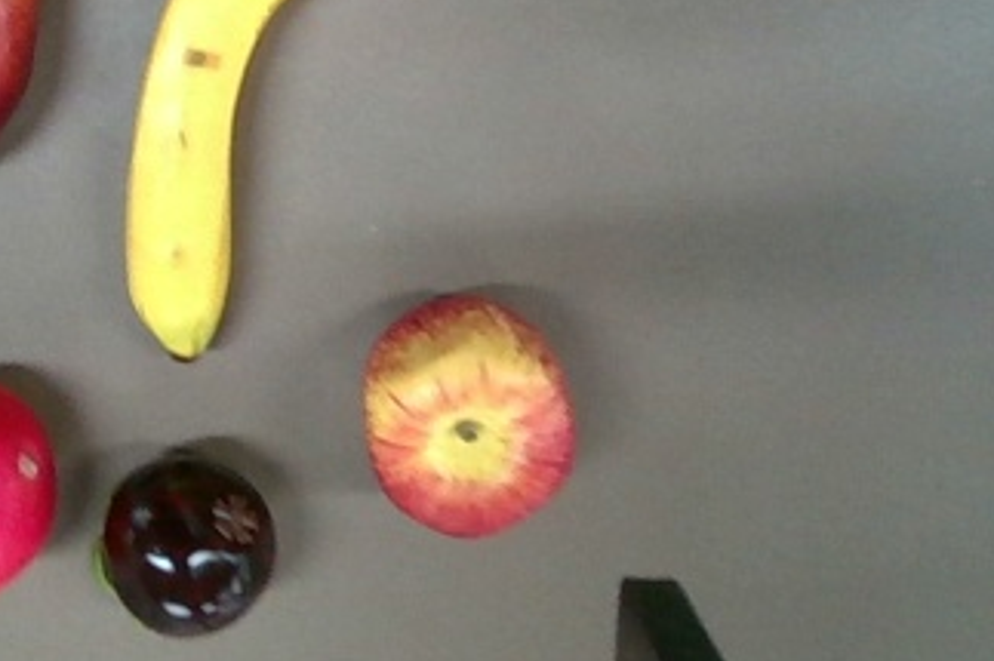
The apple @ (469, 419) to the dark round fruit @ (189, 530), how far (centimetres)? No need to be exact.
The distance is about 10 centimeters.

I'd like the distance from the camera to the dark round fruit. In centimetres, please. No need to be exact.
39 centimeters from the camera.

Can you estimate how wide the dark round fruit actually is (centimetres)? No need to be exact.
Around 6 centimeters across.

